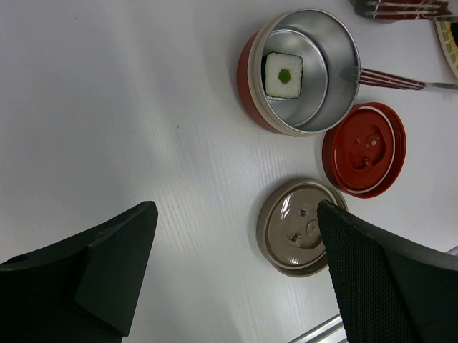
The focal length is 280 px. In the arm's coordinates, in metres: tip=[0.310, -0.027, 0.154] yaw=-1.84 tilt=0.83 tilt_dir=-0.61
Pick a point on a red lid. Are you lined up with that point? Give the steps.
Red lid: pixel (363, 149)
Going straight down, the gripper lands at: (189, 178)
Error right in the picture ≈ 0.219 m
Error up in the picture ≈ 0.024 m
Picture right, in the arm's axes = (cos(yaw), sin(yaw)) = (cos(-1.84), sin(-1.84)) = (-0.266, -0.964)
Picture up, in the arm's axes = (-sin(yaw), cos(yaw)) = (0.964, -0.266)
Move = error right × picture right + error up × picture up = 0.219 × (-0.266, -0.964) + 0.024 × (0.964, -0.266) = (-0.035, -0.217) m
New position = tip + move = (0.310, -0.027) + (-0.035, -0.217) = (0.275, -0.244) m
Length of the move = √((-0.035)² + (-0.217)²) = 0.220 m
Lined up (within 0.02 m)? 0.220 ≥ 0.02, so no
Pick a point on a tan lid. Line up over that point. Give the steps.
Tan lid: pixel (290, 242)
Going straight down, the gripper lands at: (189, 178)
Error right in the picture ≈ 0.116 m
Error up in the picture ≈ -0.081 m
Picture right, in the arm's axes = (cos(yaw), sin(yaw)) = (cos(-1.84), sin(-1.84)) = (-0.266, -0.964)
Picture up, in the arm's axes = (-sin(yaw), cos(yaw)) = (0.964, -0.266)
Move = error right × picture right + error up × picture up = 0.116 × (-0.266, -0.964) + (-0.081) × (0.964, -0.266) = (-0.109, -0.090) m
New position = tip + move = (0.310, -0.027) + (-0.109, -0.090) = (0.201, -0.117) m
Length of the move = √((-0.109)² + (-0.090)²) = 0.141 m
Lined up before the move (within 0.02 m)? 0.141 ≥ 0.02, so no
